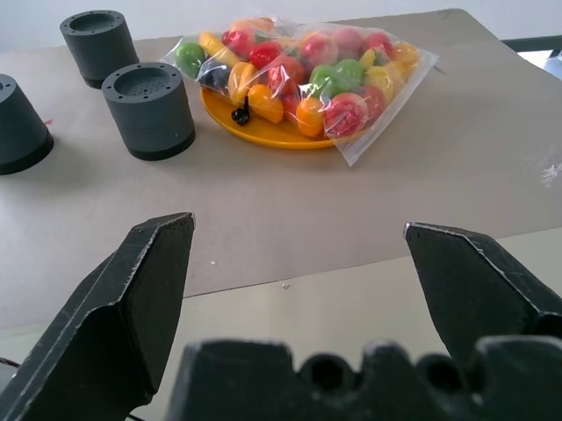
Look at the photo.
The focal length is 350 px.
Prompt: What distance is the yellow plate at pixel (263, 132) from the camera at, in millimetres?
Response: Approx. 330 mm.

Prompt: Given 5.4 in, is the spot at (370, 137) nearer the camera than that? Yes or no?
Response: No.

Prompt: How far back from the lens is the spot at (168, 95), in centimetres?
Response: Approx. 28.2 cm.

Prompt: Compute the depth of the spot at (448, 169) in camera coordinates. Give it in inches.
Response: Approx. 11.6 in.

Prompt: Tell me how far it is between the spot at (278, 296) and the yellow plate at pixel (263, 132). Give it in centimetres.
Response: Approx. 17.1 cm.

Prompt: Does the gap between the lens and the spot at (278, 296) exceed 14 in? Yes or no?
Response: No.

